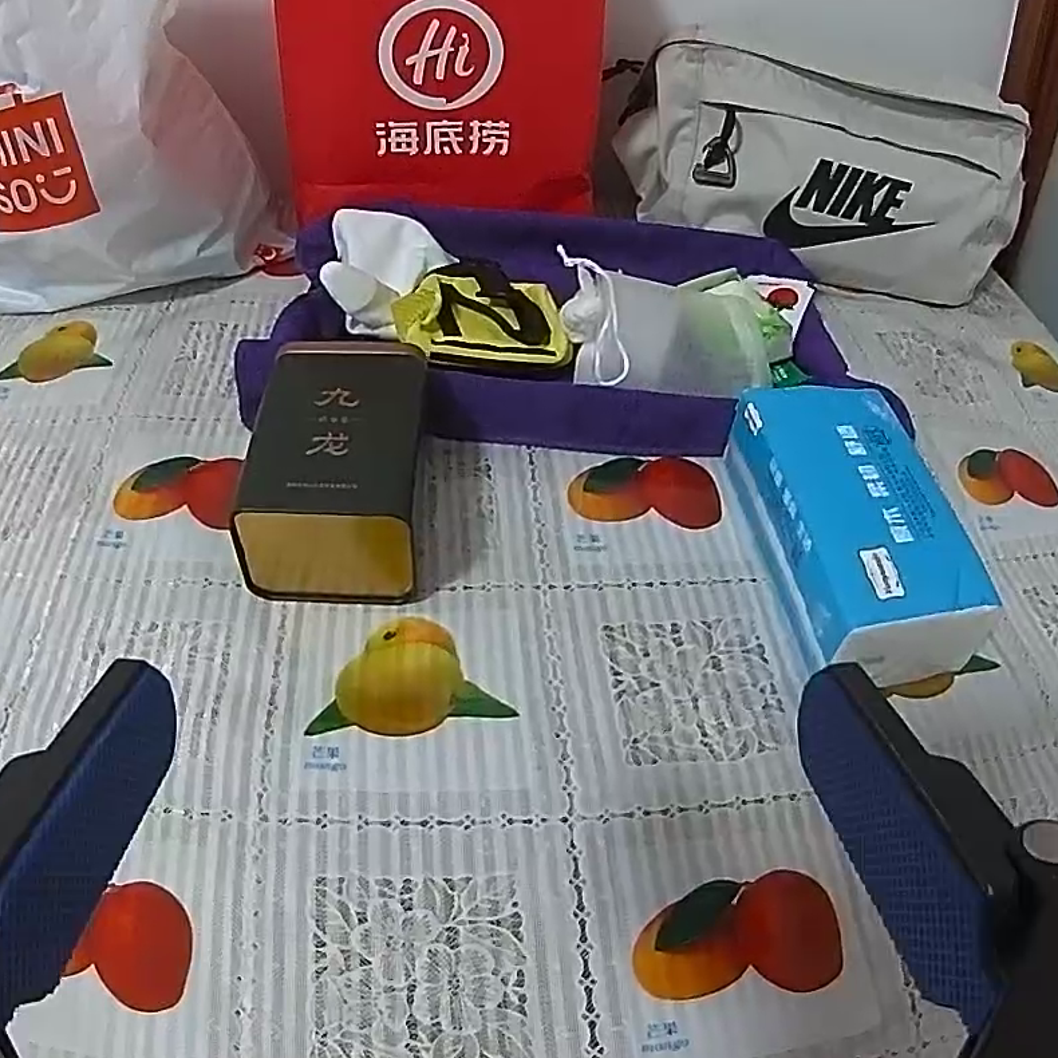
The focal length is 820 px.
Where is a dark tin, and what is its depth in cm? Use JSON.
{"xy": [335, 478], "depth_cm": 34.7}
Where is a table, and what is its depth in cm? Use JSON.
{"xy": [449, 853], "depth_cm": 28.5}
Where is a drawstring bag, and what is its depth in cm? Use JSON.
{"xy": [636, 331], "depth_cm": 46.9}
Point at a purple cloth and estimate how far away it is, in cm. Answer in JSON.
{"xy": [502, 411], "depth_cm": 44.8}
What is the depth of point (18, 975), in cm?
6.0
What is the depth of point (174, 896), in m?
0.262
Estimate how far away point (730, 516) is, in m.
0.425
